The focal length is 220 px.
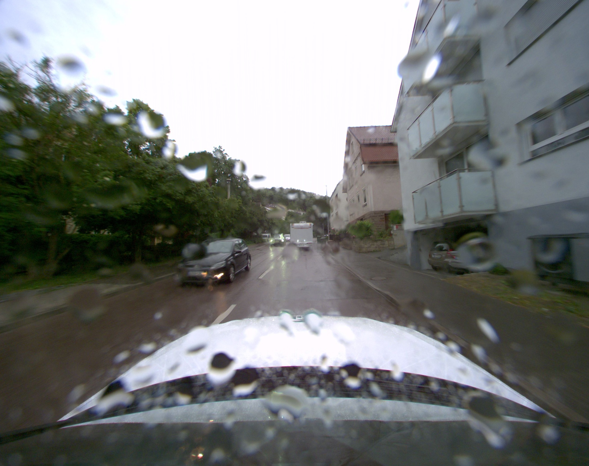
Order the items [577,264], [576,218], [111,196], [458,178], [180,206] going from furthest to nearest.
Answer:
[180,206]
[111,196]
[458,178]
[576,218]
[577,264]

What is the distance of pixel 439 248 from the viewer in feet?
33.5

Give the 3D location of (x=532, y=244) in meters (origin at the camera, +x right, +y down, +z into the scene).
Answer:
(5.10, 0.28, 4.81)

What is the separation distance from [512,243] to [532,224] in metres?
0.78

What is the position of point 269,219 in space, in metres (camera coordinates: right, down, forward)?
(-4.75, -2.01, 35.55)

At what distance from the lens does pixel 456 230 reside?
12.1 m

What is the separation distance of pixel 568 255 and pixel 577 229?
1103 mm

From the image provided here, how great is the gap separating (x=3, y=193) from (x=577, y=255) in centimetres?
1421

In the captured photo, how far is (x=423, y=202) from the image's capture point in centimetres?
849

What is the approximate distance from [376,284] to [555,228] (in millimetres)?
4214

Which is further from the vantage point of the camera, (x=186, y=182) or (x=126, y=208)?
(x=186, y=182)

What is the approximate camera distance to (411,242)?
39.1 ft

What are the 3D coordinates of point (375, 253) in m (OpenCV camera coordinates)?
(4.81, 1.33, 13.75)

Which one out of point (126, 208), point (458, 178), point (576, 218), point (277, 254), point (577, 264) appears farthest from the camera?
point (277, 254)

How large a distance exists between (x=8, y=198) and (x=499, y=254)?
46.5 feet

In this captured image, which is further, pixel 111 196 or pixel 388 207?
pixel 388 207

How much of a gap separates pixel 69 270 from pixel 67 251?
189 cm

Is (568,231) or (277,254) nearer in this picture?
(568,231)

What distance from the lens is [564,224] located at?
4.93m

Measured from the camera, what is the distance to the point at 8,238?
8509mm

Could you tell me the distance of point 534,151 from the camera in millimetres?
5828

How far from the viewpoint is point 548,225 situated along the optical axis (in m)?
5.26

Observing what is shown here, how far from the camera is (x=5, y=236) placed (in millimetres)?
8437
